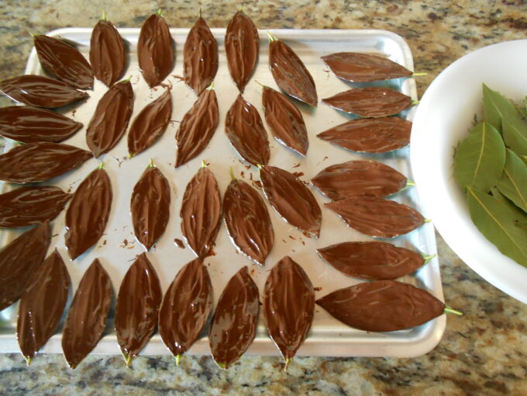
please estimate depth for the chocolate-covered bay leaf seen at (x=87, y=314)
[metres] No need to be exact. Its depth is about 0.39 metres.
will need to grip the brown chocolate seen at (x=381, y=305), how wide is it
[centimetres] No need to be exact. It's about 3 centimetres across.
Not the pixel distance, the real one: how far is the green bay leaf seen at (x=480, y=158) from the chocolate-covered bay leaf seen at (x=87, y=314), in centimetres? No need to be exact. Close to 28 centimetres.
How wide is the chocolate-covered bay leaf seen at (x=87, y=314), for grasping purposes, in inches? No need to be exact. Roughly 1 inch.
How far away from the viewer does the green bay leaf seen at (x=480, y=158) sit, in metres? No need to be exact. Close to 0.37 metres.
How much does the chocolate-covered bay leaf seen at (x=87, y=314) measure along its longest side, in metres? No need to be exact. Somewhere around 0.07 metres.
